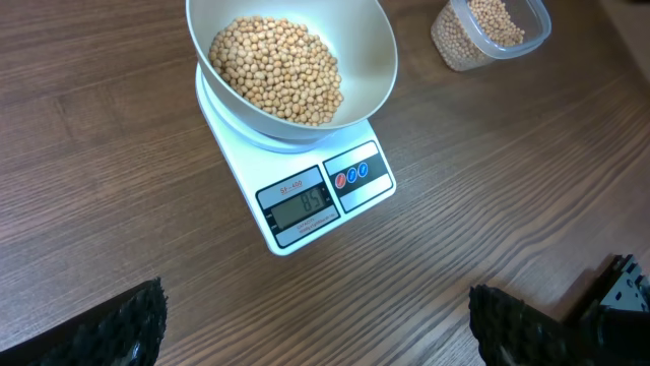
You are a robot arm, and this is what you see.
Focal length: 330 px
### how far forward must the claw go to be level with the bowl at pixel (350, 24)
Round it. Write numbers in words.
Twenty-seven centimetres.

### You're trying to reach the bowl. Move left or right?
Right.

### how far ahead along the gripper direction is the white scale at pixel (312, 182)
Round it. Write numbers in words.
Twenty-one centimetres.

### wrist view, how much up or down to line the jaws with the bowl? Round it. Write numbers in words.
Up: seven centimetres.

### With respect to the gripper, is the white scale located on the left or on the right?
Left.

